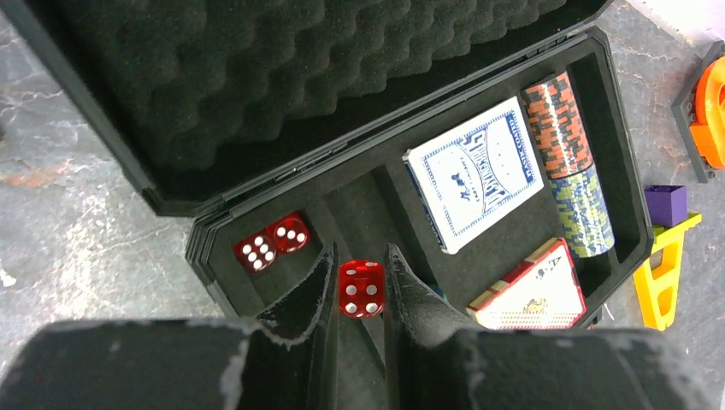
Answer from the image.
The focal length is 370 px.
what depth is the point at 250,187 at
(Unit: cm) 17.1
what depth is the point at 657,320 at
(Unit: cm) 43.4
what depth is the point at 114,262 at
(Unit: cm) 19.5
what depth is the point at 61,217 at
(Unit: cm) 18.3
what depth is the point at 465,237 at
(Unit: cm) 22.3
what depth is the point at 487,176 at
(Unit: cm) 22.9
